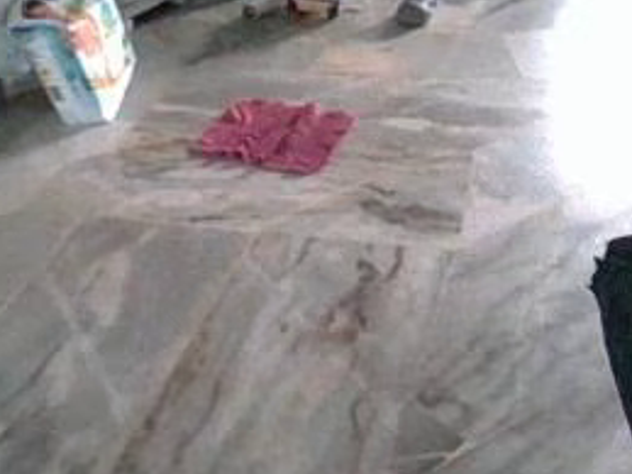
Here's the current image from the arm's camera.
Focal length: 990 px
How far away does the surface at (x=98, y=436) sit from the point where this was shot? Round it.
It's roughly 1.21m from the lens.
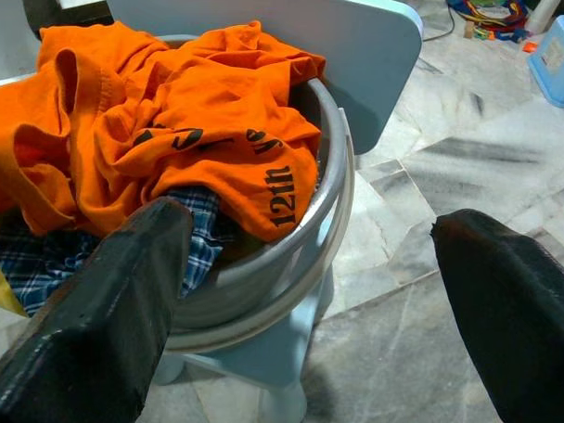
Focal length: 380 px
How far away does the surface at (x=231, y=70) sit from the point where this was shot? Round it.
It's roughly 0.32m from the lens.
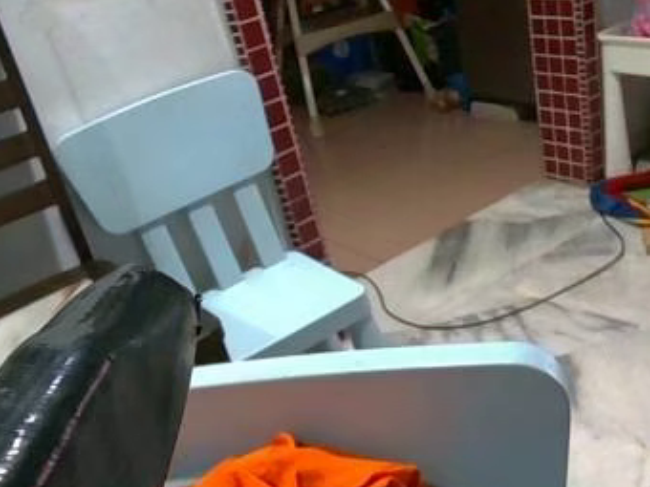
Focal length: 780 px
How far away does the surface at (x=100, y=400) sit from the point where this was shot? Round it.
It's roughly 0.07m from the lens.
